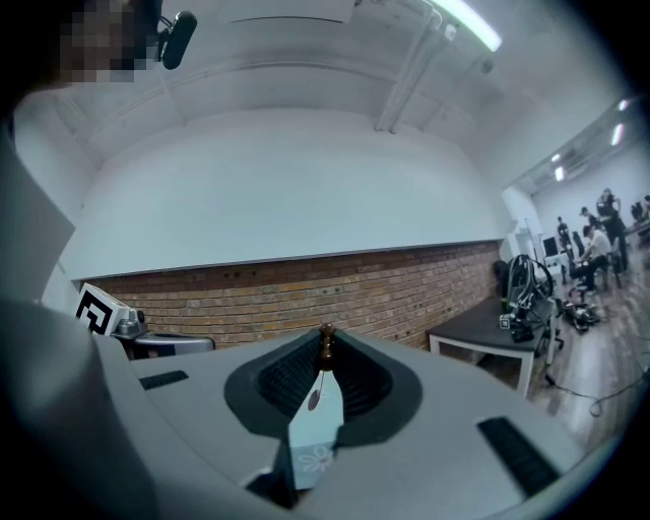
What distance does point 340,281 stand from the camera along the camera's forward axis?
3.303 ft

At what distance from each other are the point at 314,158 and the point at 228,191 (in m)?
0.673

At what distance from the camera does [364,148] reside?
118.3 cm

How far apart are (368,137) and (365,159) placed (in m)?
0.368

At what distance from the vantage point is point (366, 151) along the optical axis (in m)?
1.177

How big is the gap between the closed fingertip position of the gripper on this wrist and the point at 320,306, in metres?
0.881

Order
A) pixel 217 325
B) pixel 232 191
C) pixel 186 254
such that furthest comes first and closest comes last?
pixel 232 191 > pixel 217 325 > pixel 186 254

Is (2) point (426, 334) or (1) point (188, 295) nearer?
(1) point (188, 295)

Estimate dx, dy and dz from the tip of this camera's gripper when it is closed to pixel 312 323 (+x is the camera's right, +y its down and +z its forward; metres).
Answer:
(-0.077, 0.365, 0.807)

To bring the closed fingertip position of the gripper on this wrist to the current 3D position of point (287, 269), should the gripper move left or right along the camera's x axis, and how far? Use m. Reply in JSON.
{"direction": "left", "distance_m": 0.238}

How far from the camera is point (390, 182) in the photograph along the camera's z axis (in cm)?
112.6

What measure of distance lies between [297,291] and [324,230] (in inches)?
16.76

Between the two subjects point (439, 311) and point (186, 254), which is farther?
point (439, 311)

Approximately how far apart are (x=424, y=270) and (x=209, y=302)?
5.262 feet

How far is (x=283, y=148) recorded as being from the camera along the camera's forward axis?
1.039m

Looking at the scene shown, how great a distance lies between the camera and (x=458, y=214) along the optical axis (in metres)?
1.202

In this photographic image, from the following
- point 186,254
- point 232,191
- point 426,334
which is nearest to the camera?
point 186,254

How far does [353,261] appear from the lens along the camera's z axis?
3.459 feet

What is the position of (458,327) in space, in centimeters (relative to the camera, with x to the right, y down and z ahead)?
(98.5, 52.5, 86.4)

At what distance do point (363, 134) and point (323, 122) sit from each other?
40.4 cm

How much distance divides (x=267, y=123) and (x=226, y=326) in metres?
1.687

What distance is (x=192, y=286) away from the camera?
0.834 metres

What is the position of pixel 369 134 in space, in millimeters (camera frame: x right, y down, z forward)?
(434, -1224, 1260)

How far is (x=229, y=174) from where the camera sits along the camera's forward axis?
91.0 cm

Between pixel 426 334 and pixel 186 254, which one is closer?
pixel 186 254

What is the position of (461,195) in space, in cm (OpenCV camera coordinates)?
(150.5, -68.2, 129.7)

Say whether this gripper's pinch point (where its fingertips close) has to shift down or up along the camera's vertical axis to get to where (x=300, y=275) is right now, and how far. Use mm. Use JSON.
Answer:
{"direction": "down", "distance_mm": 68}
